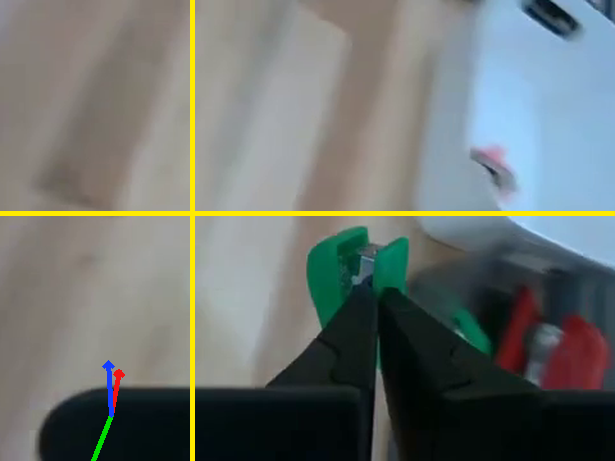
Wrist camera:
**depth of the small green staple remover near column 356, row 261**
About 111 mm.

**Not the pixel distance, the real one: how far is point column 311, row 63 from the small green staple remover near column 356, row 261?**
Approximately 213 mm.

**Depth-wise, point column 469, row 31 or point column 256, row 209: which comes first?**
Pretty sure it's point column 256, row 209.

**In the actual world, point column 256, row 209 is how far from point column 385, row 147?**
The distance is about 107 mm.

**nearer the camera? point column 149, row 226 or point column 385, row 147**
Point column 149, row 226, by the look of it.

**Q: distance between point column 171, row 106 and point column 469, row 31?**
~215 mm

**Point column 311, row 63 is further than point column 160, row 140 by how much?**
48 mm behind.

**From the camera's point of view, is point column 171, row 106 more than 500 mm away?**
Nope

